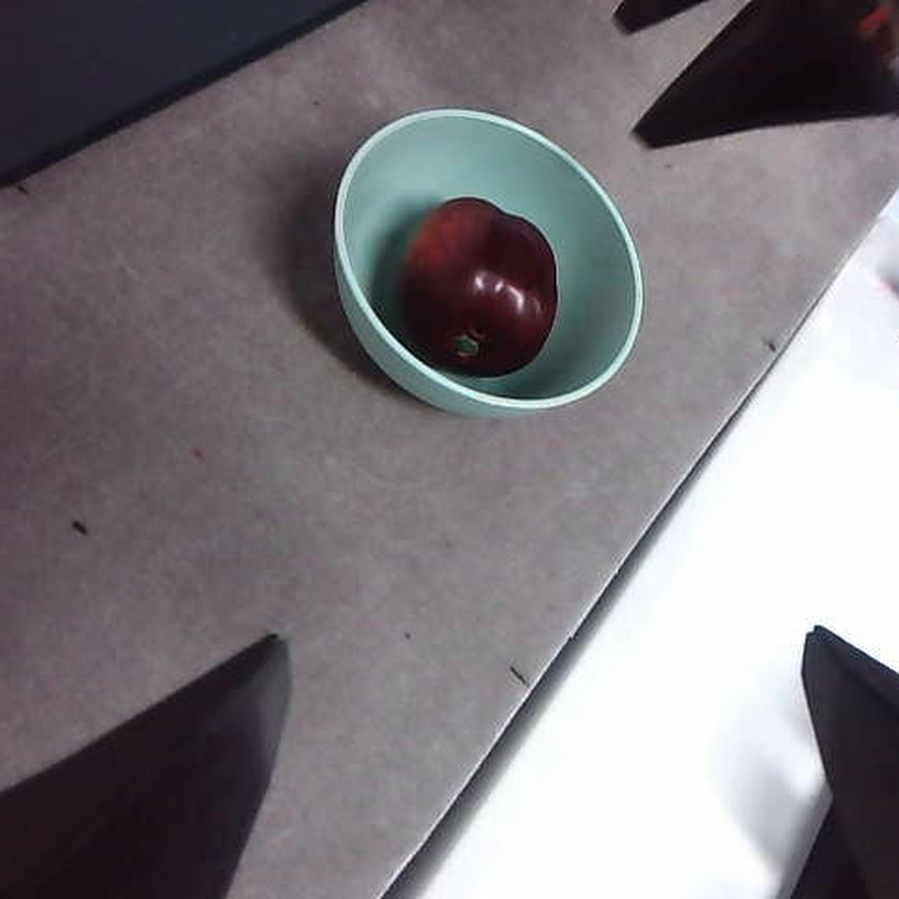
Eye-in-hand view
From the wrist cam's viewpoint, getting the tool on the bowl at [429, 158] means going up.
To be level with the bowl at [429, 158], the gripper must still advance 248mm.
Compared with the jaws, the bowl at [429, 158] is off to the left.
